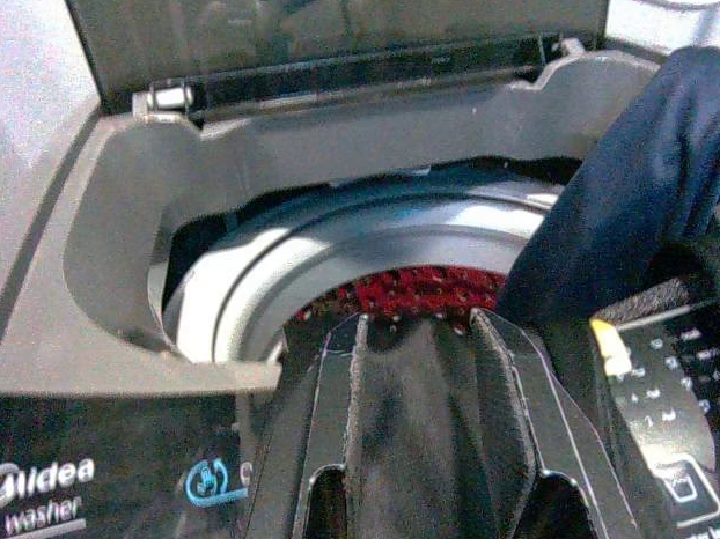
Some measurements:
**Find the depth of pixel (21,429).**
Maybe 5.5 in.

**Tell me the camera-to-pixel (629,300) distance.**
The camera is 6.6 in from pixel (629,300).

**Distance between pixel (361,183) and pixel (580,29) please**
They're about 8.9 in apart.

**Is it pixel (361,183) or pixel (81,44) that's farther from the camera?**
Pixel (361,183) is further.

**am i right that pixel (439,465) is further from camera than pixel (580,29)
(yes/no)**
no

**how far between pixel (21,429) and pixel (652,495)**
~7.2 in

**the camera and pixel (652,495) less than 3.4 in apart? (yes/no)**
no

